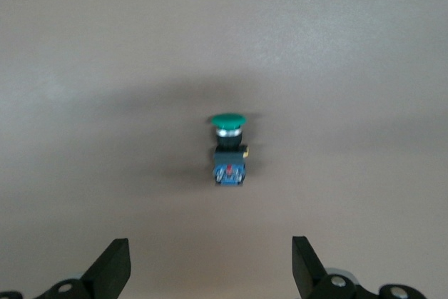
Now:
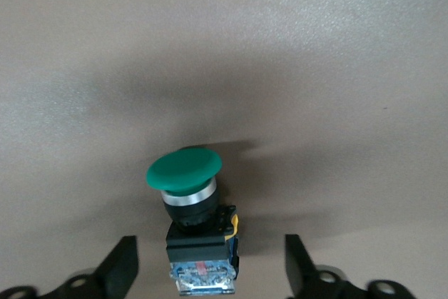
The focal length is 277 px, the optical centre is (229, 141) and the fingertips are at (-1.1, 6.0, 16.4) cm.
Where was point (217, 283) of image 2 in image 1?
[236, 177]
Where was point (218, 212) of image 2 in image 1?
[239, 146]
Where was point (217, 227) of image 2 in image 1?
[239, 150]
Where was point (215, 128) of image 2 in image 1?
[242, 106]
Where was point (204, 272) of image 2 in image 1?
[231, 171]
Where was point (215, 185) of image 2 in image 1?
[241, 130]
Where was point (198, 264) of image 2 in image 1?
[228, 166]
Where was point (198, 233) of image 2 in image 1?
[230, 150]
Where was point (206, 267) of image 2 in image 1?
[232, 168]
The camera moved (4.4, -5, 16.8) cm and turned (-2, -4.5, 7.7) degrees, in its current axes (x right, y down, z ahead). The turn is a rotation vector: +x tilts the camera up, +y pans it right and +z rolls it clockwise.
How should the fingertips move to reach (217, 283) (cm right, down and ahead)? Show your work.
In image 1: (236, 177)
Lens distortion: small
Without the rotation = (236, 177) rotated by (2, 4.5, -7.7) degrees = (262, 165)
Parallax in y = 165 - 283 = -118 px
Pixels from centre = 165 - 141 = 24 px
Depth = (focal length · move down - pixels from centre · move ahead) / parallax = (277 · (-5) - 24 · 16.8) / (-118) = (-1385 - 403.2) / (-118) = -1788.2 / (-118) = 15.2 cm
Right of the camera = (x - centre x) · depth / focal length = (217 - 229) · 15.2 / 277 = -0.7 cm
Down from the camera = (y - centre y) · depth / focal length = (283 - 141) · 15.2 / 277 = 7.8 cm
Offset = (right, down, depth) - fingertips = (-0.7, 7.8, 15.2) - (-1.1, 6.0, 16.4) = (0.4, 1.8, -1.2) cm
If I closed now, would that point be between the fingertips? maybe
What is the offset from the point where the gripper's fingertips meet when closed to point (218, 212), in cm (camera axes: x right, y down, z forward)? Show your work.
In image 1: (239, 146)
Lens distortion: small
Without the rotation = (239, 146) rotated by (2, 4.5, -7.7) degrees = (261, 133)
Parallax in y = 133 - 212 = -79 px
Pixels from centre = 133 - 141 = -8 px
Depth = (focal length · move down - pixels from centre · move ahead) / parallax = (277 · (-5) - (-8) · 16.8) / (-79) = (-1385 - (-134.4)) / (-79) = -1250.6 / (-79) = 15.8 cm
Right of the camera = (x - centre x) · depth / focal length = (218 - 229) · 15.8 / 277 = -0.6 cm
Down from the camera = (y - centre y) · depth / focal length = (212 - 141) · 15.8 / 277 = 4.0 cm
Offset = (right, down, depth) - fingertips = (-0.6, 4.0, 15.8) - (-1.1, 6.0, 16.4) = (0.5, -2.0, -0.6) cm
If I closed now, would that point be between the fingertips? no
